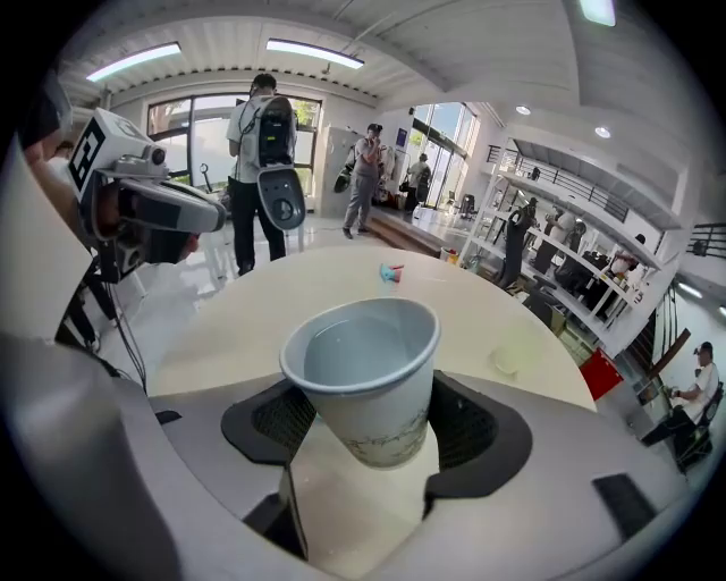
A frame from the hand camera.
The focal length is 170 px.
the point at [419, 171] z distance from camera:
3561 millimeters
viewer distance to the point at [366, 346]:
96 millimeters
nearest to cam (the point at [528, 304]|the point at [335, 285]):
the point at [335, 285]
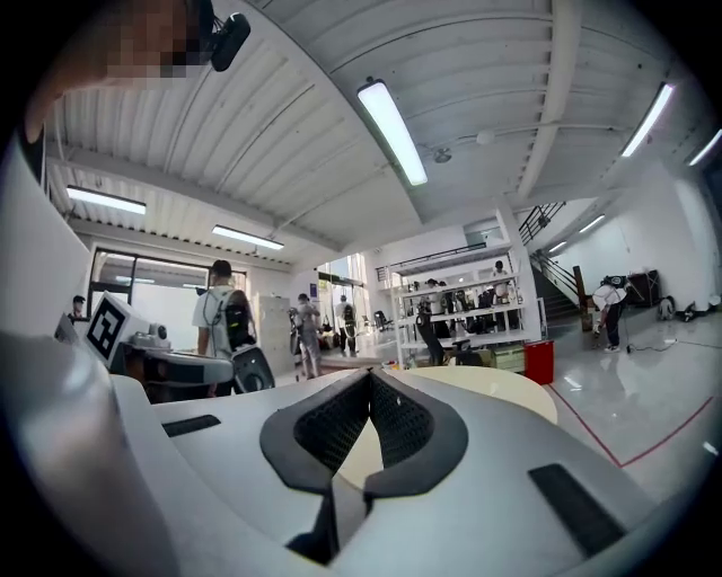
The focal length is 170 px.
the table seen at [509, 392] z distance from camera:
542 millimeters
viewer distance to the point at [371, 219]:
2967 millimeters
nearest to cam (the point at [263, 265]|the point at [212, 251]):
the point at [212, 251]
